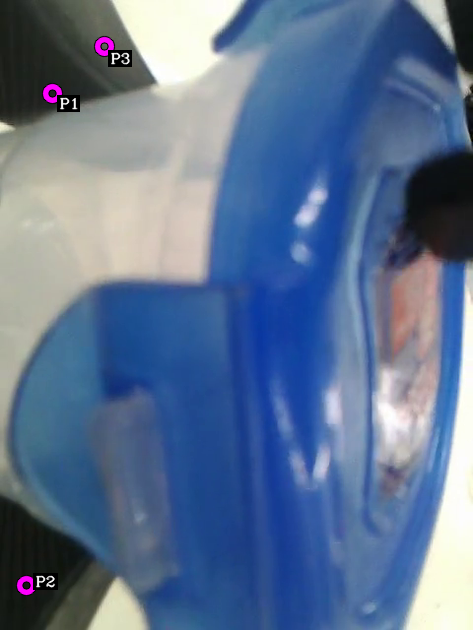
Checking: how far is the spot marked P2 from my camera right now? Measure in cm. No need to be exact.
7 centimetres.
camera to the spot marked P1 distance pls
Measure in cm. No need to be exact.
9 centimetres.
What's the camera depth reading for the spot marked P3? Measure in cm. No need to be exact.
8 centimetres.
